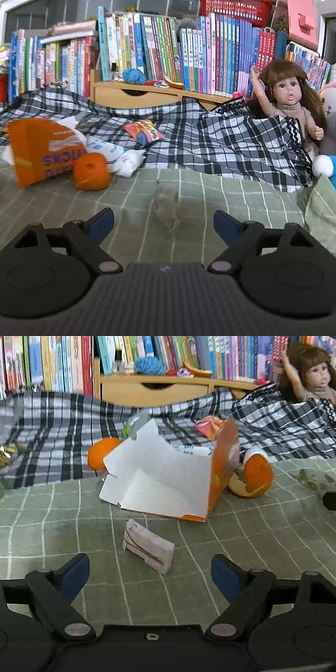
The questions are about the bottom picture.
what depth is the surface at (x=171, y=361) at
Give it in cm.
51.5
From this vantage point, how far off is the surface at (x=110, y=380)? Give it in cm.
45.0
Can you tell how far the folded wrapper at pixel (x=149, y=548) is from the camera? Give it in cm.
18.2
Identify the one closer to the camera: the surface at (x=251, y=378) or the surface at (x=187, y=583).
surface at (x=187, y=583)
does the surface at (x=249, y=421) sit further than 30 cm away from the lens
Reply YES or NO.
YES.
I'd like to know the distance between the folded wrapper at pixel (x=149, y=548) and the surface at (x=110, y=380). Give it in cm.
40.1
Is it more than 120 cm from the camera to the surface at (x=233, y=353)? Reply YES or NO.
NO.
